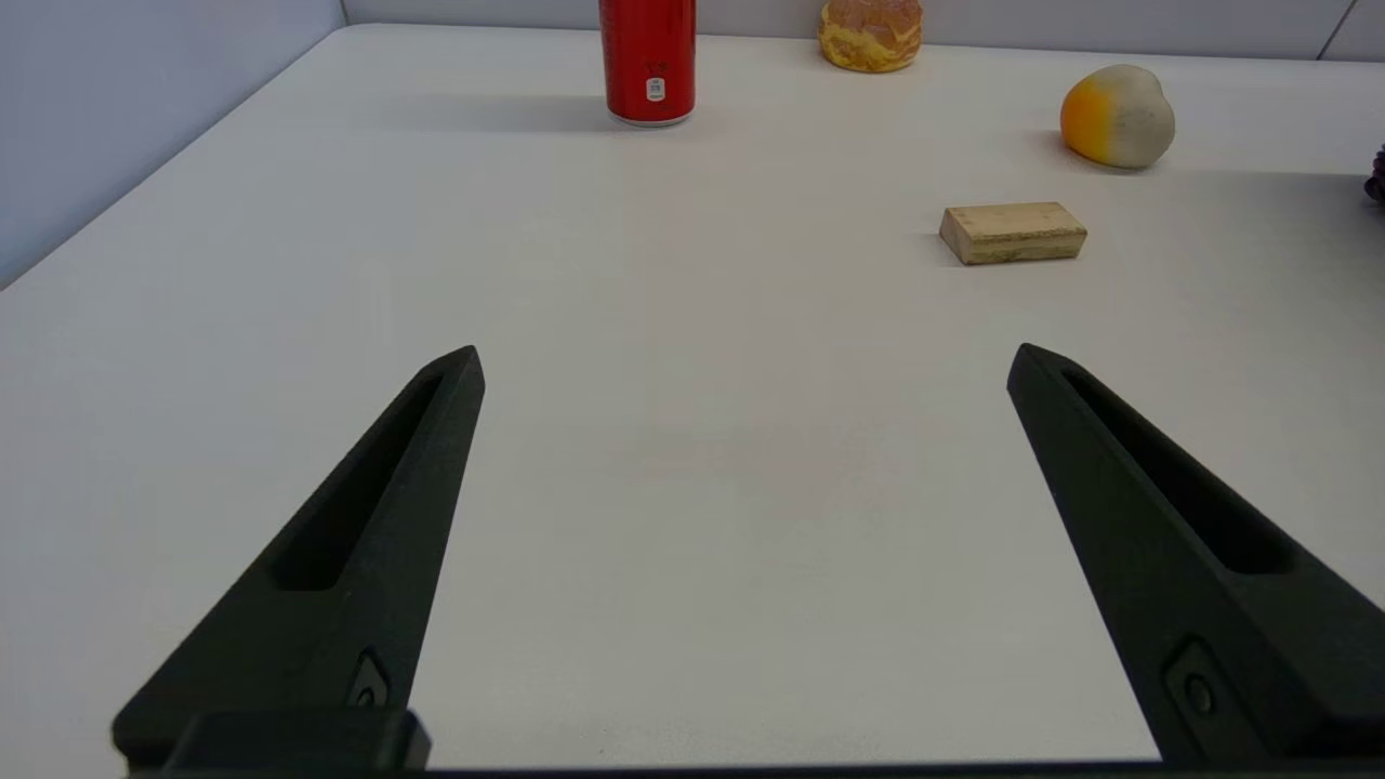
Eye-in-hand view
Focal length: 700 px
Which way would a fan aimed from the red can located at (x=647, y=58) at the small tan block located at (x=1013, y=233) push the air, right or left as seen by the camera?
right

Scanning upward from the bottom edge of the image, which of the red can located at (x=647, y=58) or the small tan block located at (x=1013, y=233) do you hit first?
the small tan block

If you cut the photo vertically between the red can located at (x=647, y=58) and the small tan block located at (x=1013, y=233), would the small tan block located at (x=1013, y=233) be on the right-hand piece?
yes

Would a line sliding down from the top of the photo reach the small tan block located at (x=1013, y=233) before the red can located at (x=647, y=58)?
no

